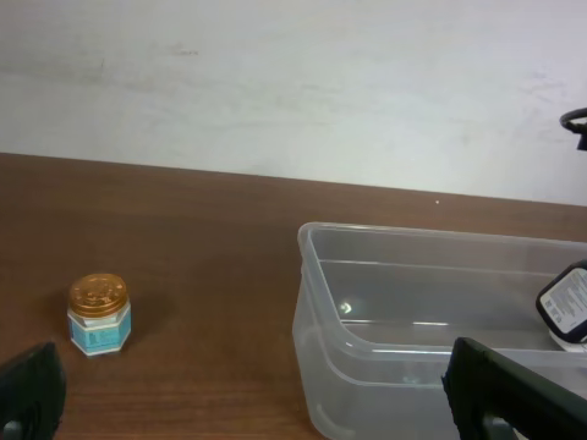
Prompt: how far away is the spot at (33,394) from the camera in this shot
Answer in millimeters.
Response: about 78 millimeters

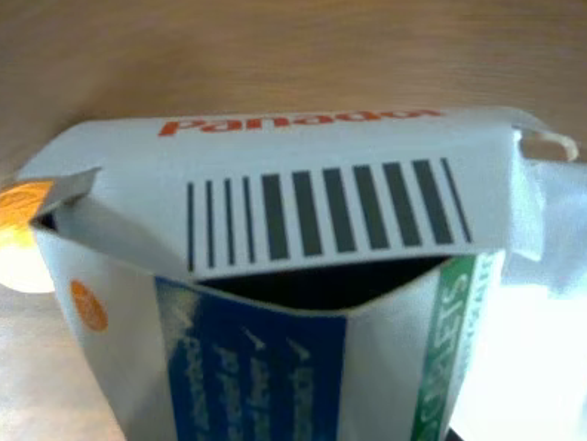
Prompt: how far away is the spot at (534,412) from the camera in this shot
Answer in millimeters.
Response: about 277 millimeters

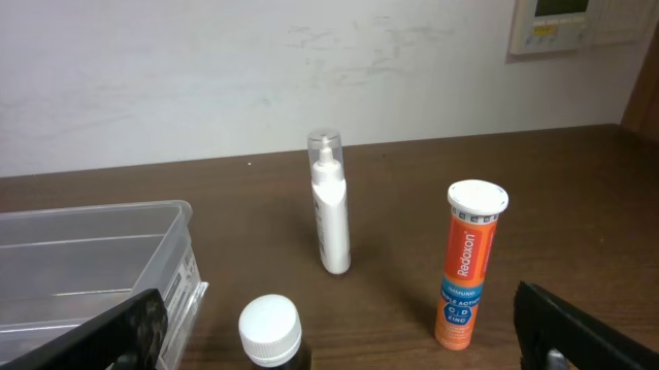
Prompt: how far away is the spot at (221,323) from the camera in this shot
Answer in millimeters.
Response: about 299 millimeters

